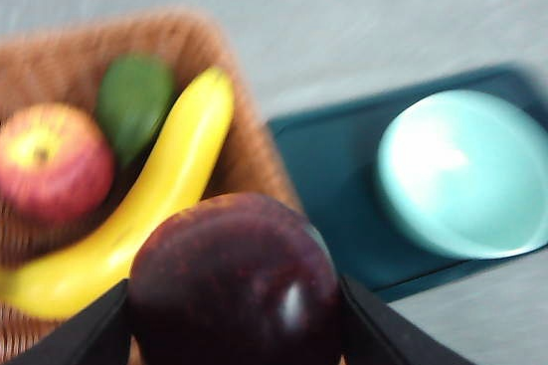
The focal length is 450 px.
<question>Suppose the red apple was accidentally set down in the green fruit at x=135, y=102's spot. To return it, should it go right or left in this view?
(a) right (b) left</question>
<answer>b</answer>
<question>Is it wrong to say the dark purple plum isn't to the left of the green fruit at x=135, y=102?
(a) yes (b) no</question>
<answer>b</answer>
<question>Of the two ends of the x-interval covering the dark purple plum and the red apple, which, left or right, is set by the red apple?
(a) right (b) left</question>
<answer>b</answer>
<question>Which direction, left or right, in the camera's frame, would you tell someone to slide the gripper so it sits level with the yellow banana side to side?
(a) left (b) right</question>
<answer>a</answer>
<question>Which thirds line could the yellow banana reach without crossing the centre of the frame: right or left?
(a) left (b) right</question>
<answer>a</answer>
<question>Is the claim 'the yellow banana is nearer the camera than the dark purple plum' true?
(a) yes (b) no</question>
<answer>b</answer>
